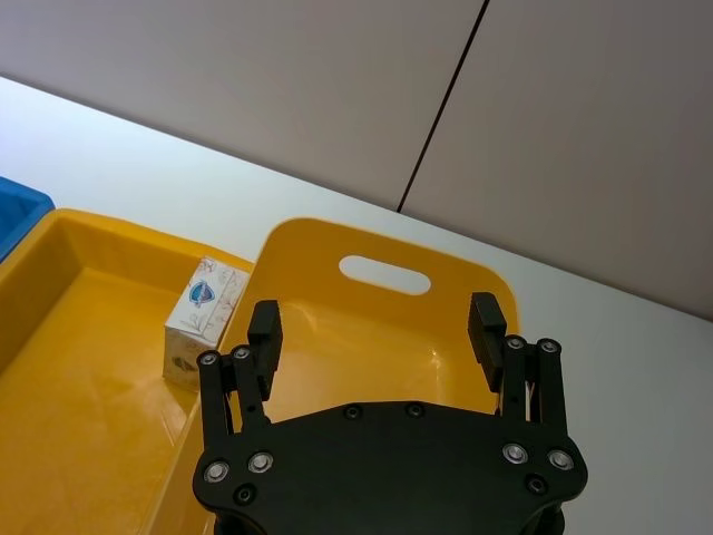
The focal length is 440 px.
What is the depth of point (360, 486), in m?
0.102
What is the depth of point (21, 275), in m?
0.316
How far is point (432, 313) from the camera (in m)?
0.394
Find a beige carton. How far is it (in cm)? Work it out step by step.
Pixel: (206, 318)
Edge pixels: (173, 308), (222, 331)
Apparent size = sqrt((222 - 173)^2 + (331 - 308)^2) = 54 px
Real size: about 3.4 cm
Distance from the camera = focal length * real size / apparent size = 440 * 3.4 / 54 = 27.7 cm
